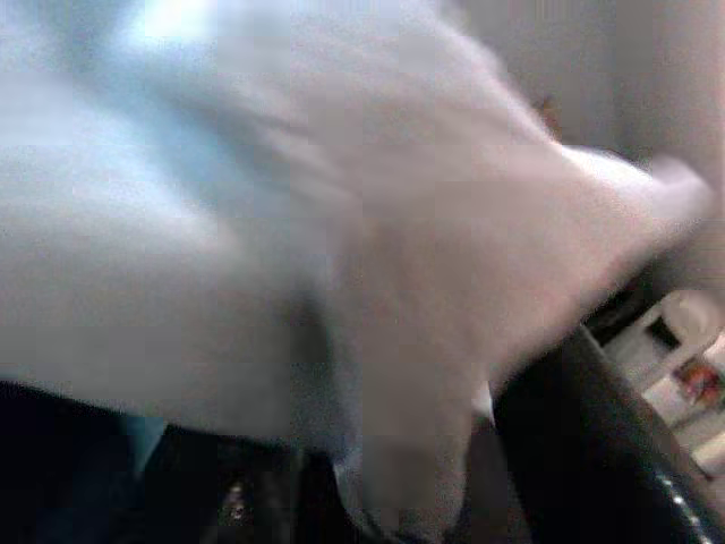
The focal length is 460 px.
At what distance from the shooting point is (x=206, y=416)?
0.060 m

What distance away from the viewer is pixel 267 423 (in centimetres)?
6.1

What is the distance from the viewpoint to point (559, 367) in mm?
62

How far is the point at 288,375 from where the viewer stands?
6.0 centimetres

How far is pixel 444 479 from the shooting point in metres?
0.061

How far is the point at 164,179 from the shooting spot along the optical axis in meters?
0.061

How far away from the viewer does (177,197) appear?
0.060 m

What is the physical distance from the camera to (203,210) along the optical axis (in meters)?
0.060

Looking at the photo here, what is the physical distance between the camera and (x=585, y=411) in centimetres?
6.1
